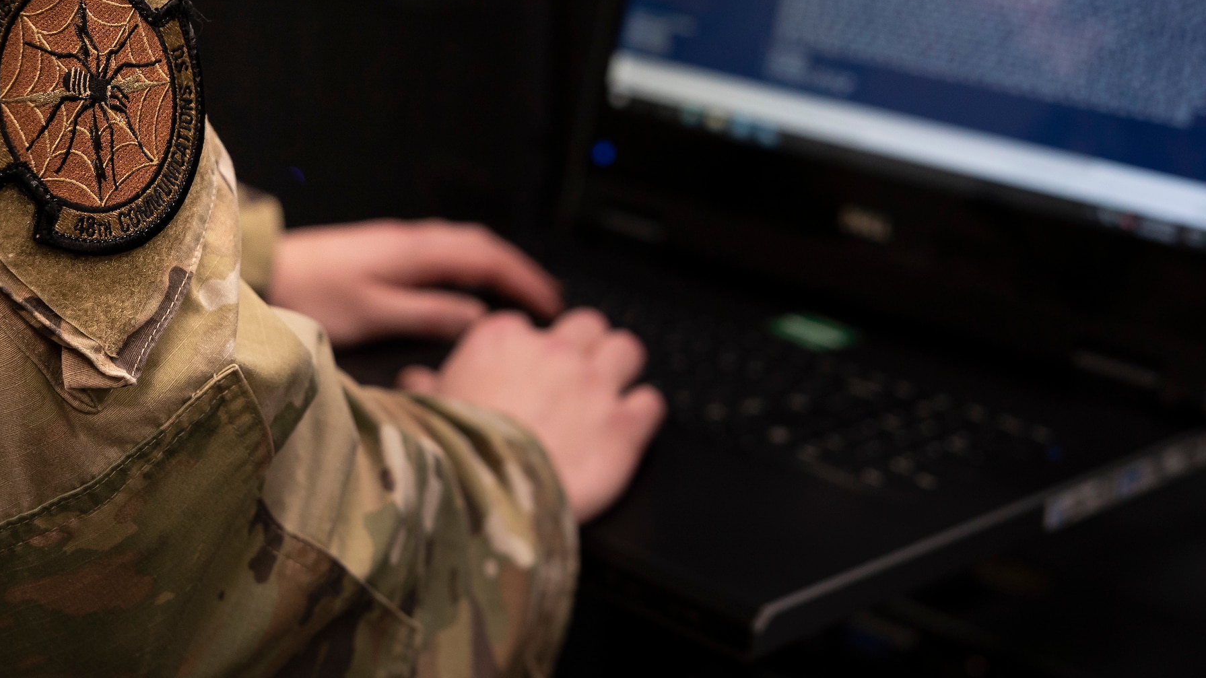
depth from camera for the laptop keyboard at (818, 403)
Approximately 806 mm
Depth check: which is nearer the camera, the squadron patch at (81, 93) or the spot at pixel (965, 219)?
The squadron patch at (81, 93)
Give me the direct distance from the laptop keyboard at (818, 403) to the squadron patch at (81, 93).
Approximately 411 mm
